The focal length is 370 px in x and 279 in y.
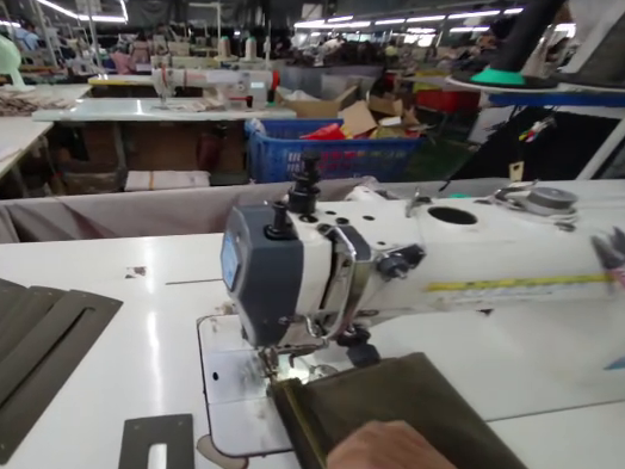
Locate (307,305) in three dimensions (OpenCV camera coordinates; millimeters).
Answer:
(-4, 58, 231)

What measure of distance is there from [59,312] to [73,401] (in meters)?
0.126

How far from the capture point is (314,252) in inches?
8.25

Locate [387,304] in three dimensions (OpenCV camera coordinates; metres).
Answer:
(0.046, 0.060, 0.252)

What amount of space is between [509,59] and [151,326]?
579 mm

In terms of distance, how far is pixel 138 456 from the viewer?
25.4 centimetres

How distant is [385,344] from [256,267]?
27.3 cm

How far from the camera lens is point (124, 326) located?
37.3 cm

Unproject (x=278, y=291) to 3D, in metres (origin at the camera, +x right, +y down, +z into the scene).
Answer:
(-0.021, 0.045, 0.218)

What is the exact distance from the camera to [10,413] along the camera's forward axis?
0.256 m

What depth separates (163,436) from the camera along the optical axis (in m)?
0.270

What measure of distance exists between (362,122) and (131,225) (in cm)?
109.6

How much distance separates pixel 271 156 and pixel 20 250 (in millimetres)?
1082

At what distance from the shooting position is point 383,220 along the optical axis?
0.790 ft

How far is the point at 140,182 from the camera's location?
1.474m

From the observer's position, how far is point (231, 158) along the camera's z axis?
2.209 m

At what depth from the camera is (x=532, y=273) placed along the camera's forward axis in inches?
10.53
